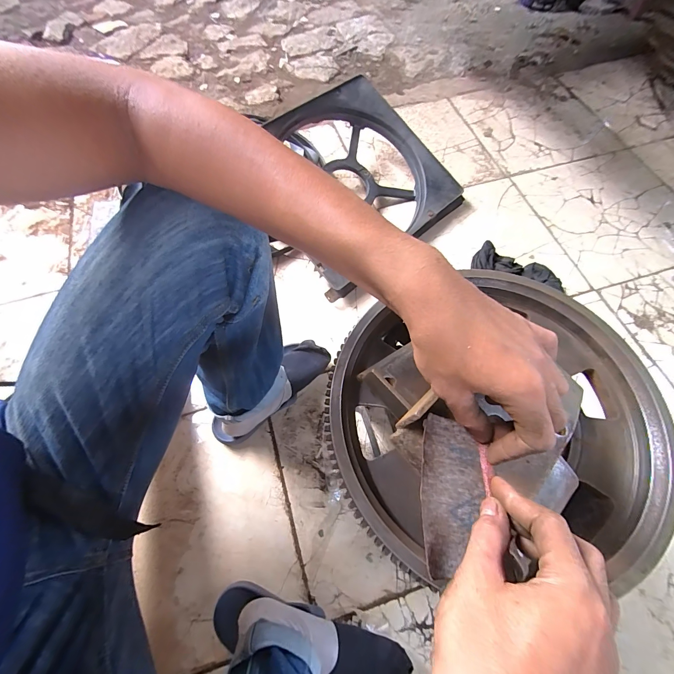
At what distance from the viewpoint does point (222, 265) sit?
0.270 m

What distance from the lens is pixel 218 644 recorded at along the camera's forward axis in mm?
504

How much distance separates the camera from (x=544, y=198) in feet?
2.894

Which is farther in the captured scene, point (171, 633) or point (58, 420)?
point (171, 633)

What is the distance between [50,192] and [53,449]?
227 mm

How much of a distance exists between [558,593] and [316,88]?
1456 millimetres

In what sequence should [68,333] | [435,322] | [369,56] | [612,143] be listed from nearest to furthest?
[435,322], [68,333], [612,143], [369,56]

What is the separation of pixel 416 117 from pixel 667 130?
0.756 metres

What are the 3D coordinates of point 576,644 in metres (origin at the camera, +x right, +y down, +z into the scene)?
(0.101, 0.130, 0.134)

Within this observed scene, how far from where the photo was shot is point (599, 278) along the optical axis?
0.766 m

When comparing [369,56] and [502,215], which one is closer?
[502,215]

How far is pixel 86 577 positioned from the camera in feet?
0.972

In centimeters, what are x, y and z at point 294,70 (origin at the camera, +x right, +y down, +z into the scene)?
(-15.9, -99.3, 117.9)

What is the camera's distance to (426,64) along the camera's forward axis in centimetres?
116.5

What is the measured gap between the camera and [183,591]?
532 millimetres

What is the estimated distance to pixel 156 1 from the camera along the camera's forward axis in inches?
53.18

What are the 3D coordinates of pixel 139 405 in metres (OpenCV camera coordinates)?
(-0.189, 0.066, 0.303)

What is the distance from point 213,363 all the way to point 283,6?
5.714 ft

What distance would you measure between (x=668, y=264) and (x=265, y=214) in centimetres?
102.6

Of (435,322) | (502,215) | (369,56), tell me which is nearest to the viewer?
(435,322)

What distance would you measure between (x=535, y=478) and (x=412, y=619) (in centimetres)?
43.5

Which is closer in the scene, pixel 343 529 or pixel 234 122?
pixel 234 122

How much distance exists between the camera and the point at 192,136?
19.7cm
